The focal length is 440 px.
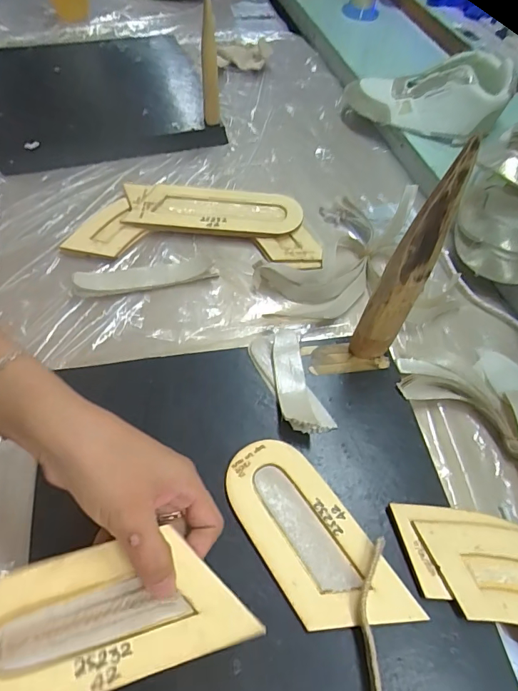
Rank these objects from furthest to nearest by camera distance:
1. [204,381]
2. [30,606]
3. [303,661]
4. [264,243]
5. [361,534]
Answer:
[264,243], [204,381], [361,534], [303,661], [30,606]

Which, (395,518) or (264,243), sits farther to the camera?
(264,243)

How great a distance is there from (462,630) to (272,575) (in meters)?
0.128

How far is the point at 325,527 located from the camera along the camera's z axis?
0.321 m

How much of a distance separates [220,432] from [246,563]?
0.099 metres

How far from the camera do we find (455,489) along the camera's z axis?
14.52 inches

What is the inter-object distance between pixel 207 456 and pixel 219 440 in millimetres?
17

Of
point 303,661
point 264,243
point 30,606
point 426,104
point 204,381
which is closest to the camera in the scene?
point 30,606

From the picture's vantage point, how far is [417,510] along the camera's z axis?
327 millimetres

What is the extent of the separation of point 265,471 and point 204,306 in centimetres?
18.7

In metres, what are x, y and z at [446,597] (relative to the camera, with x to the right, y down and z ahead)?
(0.126, 0.170, 0.299)

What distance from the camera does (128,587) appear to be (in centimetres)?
25.3

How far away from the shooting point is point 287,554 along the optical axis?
1.016ft

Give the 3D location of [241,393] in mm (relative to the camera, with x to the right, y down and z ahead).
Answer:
(-15, 41, 378)

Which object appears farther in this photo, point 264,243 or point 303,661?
point 264,243

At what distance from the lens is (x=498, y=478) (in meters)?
0.376

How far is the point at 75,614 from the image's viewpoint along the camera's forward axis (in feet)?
0.801

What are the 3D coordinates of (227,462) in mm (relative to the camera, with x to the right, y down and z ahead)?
(-24, 91, 344)

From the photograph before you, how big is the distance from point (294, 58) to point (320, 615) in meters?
0.834

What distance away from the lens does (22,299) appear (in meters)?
0.455

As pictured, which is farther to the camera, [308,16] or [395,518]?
[308,16]

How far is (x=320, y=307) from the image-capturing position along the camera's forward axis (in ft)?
1.506

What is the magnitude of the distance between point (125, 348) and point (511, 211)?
0.434 m
